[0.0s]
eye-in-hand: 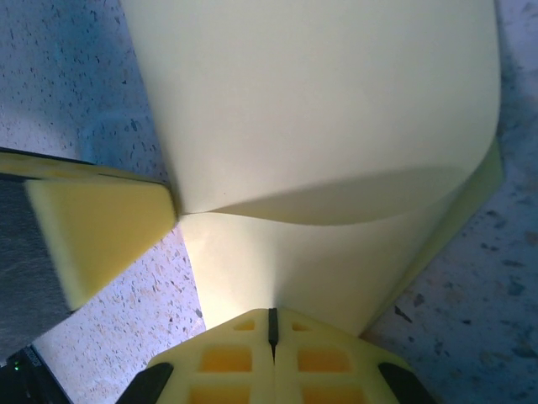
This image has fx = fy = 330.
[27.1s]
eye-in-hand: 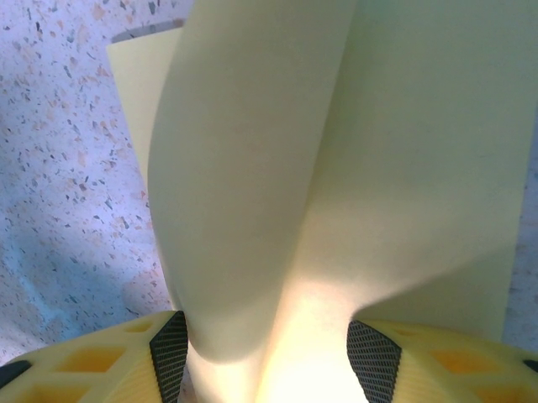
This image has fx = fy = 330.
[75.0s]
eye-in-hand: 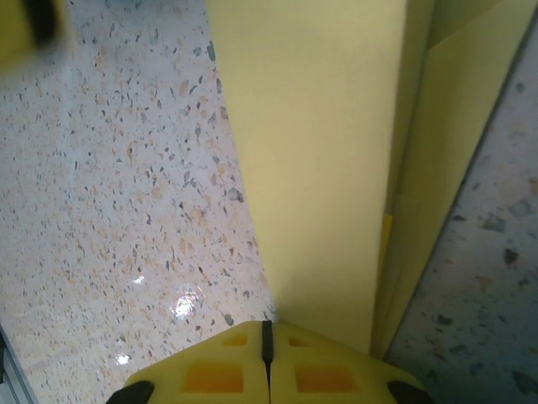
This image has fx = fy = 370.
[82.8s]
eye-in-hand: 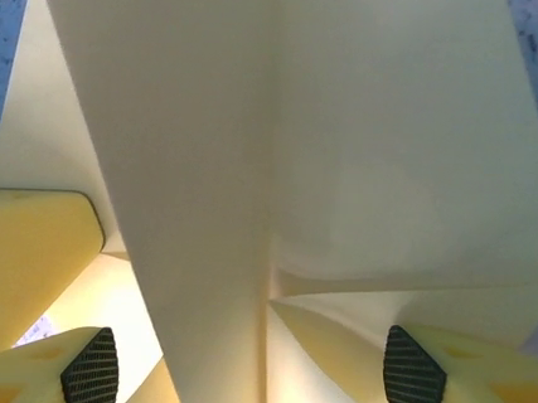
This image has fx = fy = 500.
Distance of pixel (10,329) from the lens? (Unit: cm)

9.7

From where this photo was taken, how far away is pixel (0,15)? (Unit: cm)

13.9

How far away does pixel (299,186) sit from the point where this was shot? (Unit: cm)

9.7

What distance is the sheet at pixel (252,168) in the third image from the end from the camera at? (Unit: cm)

8.0

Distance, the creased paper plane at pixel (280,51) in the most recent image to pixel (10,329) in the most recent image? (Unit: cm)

7.6

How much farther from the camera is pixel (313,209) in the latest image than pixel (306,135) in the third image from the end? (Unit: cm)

2.4

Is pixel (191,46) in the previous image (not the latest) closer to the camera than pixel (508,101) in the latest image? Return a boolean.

false

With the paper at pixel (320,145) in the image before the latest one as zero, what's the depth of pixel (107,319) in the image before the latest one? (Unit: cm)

8.2

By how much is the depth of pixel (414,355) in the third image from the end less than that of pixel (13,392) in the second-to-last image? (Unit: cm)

22.4

